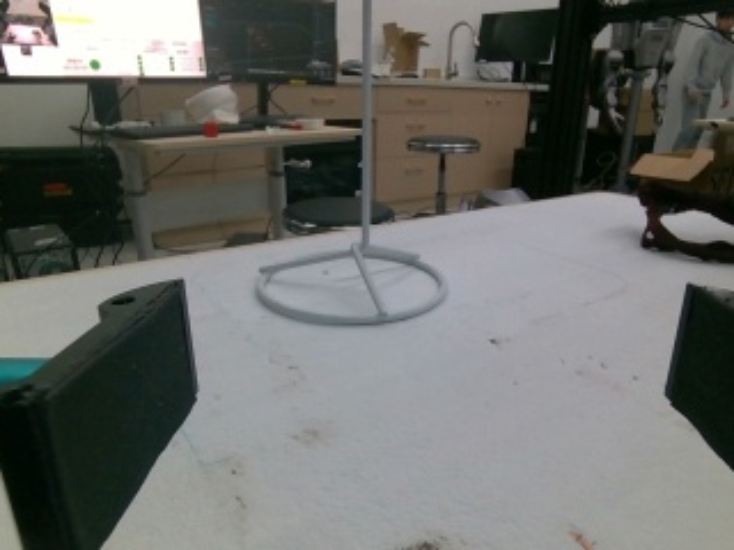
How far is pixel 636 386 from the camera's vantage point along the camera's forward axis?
0.243 metres

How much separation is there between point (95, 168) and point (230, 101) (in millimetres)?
984

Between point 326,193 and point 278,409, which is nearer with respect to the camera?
point 278,409

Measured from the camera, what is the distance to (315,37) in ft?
6.383

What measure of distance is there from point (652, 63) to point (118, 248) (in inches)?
138.68

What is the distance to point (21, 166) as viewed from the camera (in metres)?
2.283

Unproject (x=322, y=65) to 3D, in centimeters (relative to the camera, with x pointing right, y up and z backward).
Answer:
(-17.7, 83.8, -199.0)

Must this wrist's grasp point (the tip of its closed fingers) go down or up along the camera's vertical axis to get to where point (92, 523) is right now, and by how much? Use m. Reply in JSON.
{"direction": "down", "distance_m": 0.023}

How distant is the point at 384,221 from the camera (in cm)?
136.6

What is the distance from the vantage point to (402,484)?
0.599 ft

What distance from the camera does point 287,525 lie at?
165 mm

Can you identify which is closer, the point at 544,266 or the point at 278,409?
the point at 278,409

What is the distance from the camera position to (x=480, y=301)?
0.342 m

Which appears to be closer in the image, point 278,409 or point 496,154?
point 278,409

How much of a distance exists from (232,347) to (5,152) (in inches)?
102.65

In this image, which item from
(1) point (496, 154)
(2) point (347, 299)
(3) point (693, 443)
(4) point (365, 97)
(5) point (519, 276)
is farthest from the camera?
(1) point (496, 154)

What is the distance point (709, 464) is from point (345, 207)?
4.252 ft

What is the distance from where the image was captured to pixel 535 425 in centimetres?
21.4

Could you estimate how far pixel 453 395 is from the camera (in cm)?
23.6

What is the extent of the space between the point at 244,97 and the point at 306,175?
76.6 cm

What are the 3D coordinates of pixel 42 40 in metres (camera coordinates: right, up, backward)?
(-0.884, 0.642, -1.374)

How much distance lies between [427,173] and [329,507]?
321.2 centimetres

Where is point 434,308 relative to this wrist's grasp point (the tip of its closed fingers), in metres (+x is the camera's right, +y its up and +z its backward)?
(0.032, -0.015, -0.218)

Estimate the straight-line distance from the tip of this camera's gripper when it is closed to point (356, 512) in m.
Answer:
0.095

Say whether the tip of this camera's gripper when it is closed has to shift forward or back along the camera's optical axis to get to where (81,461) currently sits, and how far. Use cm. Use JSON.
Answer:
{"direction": "back", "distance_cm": 5.4}

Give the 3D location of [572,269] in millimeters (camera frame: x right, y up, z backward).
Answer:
(169, 5, -404)

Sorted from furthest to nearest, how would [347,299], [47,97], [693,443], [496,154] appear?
[496,154] → [47,97] → [347,299] → [693,443]
